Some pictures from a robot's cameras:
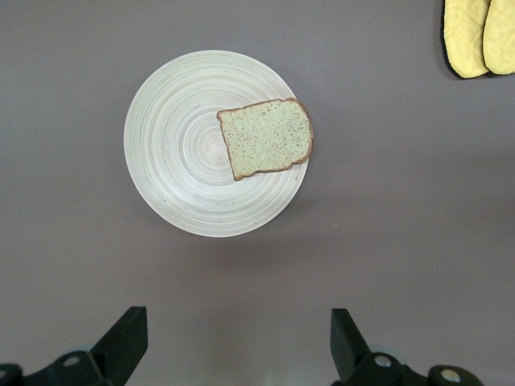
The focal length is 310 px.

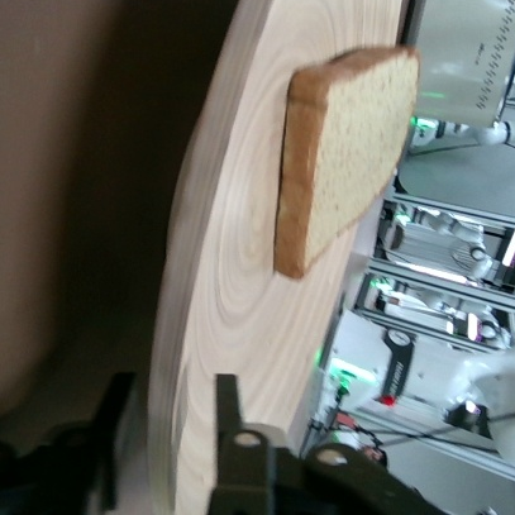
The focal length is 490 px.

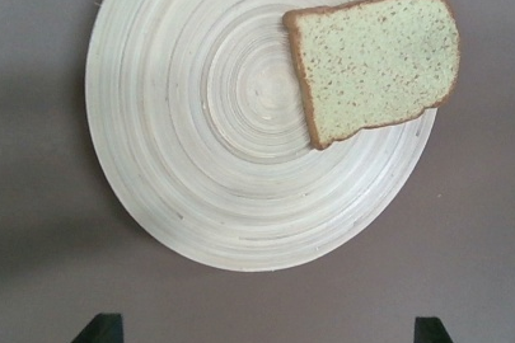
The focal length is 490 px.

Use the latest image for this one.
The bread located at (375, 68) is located 285 millimetres from the end effector's fingertips.
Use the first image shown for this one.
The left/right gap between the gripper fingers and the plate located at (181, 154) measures 124 millimetres left.
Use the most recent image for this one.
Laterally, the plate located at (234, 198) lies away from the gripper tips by 44 millimetres left.
